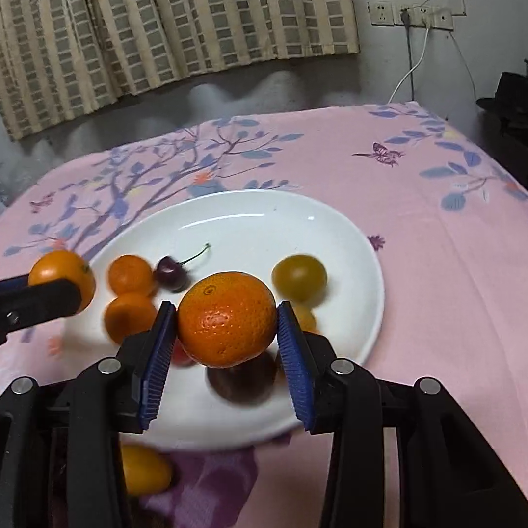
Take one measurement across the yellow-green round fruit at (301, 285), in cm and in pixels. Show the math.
Real size ≈ 3.7 cm
Edge pixels: (292, 255), (308, 304)
Size in the image = √((308 - 292)² + (304 - 255)²) = 52 px
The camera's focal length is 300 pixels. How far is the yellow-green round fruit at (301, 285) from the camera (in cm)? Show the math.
Distance from the camera = focal length × real size / size in the image = 300 × 3.7 / 52 = 21.3 cm
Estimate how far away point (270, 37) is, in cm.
79.8
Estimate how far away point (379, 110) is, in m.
0.49
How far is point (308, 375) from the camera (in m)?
0.07
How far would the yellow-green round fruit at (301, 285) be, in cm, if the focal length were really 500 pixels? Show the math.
Distance from the camera = focal length × real size / size in the image = 500 × 3.7 / 52 = 35.6 cm
